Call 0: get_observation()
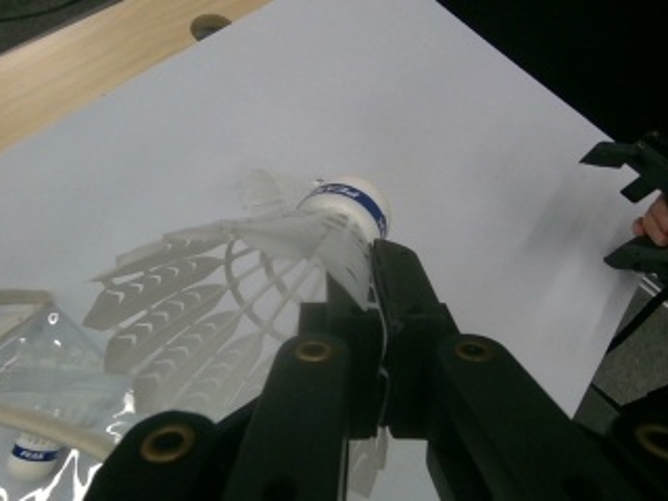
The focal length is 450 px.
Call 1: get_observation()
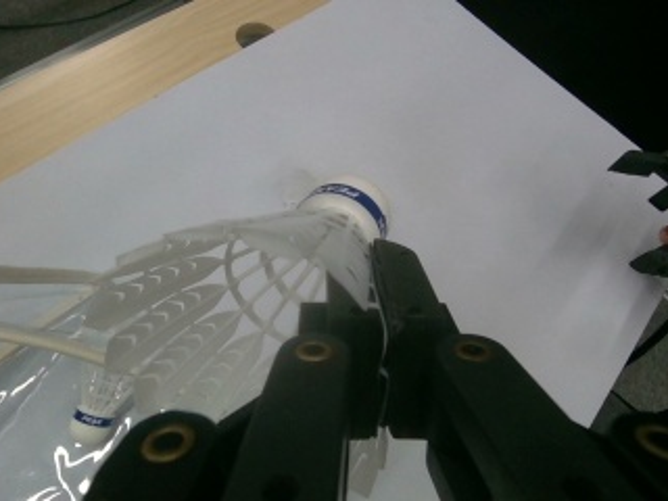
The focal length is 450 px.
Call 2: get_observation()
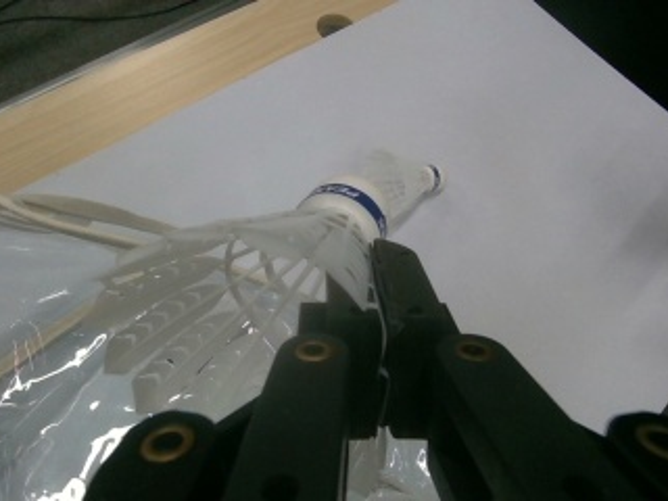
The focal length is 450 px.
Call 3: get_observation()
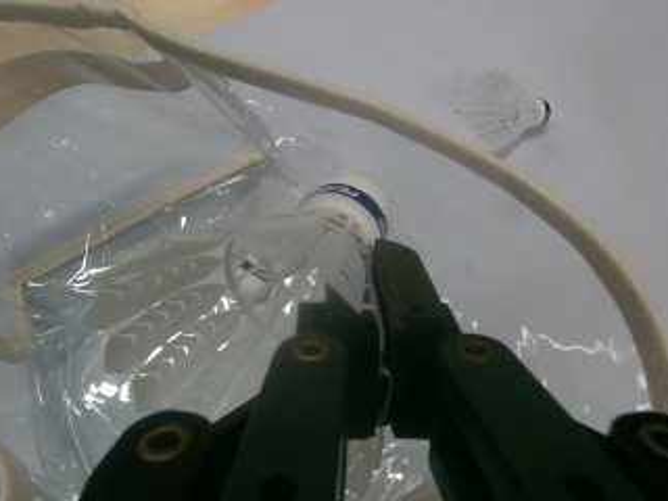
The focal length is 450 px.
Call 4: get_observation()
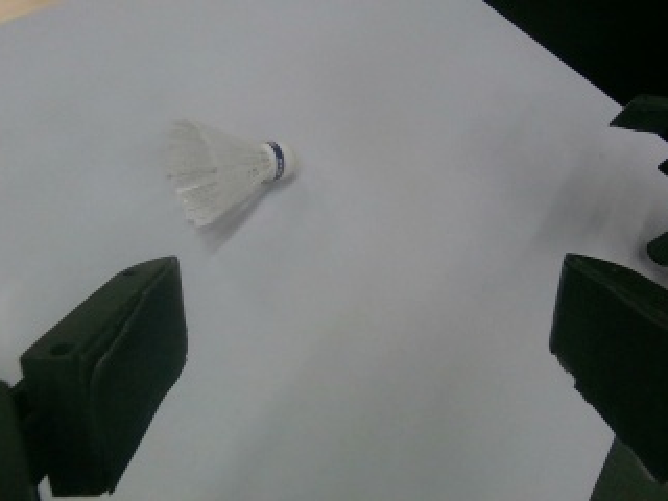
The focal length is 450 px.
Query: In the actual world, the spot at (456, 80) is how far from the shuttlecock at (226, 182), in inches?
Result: 10.0
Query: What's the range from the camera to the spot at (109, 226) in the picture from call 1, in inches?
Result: 14.7
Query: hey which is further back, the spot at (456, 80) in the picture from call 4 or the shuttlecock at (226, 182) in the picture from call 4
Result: spot at (456, 80) in the picture from call 4
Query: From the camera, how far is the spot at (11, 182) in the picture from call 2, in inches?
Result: 15.2
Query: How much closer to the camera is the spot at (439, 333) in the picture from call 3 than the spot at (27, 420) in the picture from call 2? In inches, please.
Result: 9.2
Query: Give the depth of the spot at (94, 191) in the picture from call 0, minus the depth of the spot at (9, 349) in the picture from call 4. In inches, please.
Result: 5.3
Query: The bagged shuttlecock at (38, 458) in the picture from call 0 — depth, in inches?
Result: 10.4
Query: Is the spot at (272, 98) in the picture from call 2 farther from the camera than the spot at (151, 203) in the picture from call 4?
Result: yes
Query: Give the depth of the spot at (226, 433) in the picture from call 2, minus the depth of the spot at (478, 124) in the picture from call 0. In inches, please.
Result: -17.5
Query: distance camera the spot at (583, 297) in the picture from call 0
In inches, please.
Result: 17.8
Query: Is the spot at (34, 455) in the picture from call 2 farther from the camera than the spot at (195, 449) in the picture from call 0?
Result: yes
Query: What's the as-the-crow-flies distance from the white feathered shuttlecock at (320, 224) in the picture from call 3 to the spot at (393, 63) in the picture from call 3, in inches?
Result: 12.1
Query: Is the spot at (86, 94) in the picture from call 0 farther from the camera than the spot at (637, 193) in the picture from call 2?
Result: no
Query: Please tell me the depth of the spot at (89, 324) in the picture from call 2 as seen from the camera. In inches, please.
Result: 13.5
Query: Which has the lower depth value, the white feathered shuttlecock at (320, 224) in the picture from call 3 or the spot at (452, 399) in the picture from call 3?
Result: spot at (452, 399) in the picture from call 3
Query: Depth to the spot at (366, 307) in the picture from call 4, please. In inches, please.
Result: 11.6
